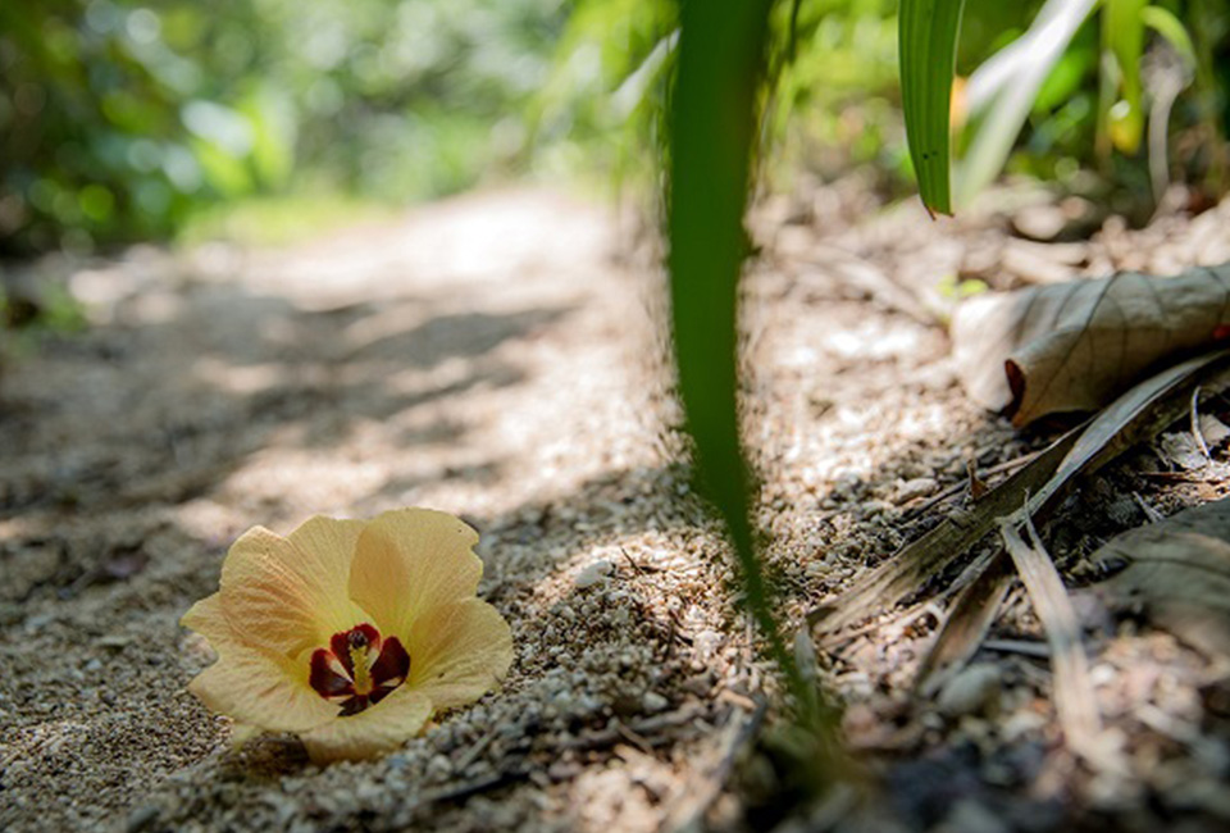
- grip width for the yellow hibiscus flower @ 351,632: 3 inches
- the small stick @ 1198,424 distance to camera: 17 inches
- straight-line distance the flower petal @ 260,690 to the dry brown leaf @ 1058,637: 7 inches
